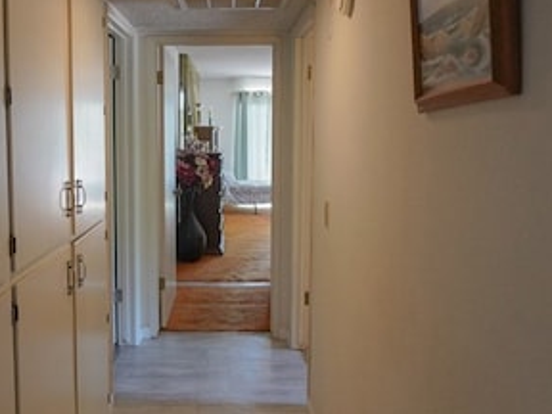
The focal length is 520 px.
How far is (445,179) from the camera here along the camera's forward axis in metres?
1.16

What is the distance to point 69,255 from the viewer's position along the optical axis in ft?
6.67

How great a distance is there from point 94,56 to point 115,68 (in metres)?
1.12

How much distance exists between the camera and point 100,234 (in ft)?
8.37

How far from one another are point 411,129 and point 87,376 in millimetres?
1817

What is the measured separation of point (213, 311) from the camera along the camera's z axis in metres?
4.45

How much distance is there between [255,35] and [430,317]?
9.46ft

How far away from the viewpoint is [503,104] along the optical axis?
0.92m

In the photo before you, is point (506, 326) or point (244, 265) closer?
point (506, 326)

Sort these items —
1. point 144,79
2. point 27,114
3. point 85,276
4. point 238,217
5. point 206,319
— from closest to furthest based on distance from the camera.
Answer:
point 27,114 < point 85,276 < point 144,79 < point 206,319 < point 238,217

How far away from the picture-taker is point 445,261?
1169 mm

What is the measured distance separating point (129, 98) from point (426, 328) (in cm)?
285

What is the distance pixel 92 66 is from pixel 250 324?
2.52 m

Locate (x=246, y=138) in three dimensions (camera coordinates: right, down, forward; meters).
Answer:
(-0.65, -1.41, 10.53)

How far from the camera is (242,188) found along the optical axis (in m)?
9.66

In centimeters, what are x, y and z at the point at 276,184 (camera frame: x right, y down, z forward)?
(-1, -17, 382)

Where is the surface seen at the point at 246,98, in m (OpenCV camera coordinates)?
(-0.64, -2.22, 10.44)

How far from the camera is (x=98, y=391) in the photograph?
2.53m

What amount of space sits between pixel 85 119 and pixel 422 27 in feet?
5.23

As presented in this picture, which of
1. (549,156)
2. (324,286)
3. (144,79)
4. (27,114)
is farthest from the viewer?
(144,79)

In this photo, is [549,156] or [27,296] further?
[27,296]

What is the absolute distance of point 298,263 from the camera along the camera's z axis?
3.79 meters

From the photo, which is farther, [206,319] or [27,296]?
[206,319]
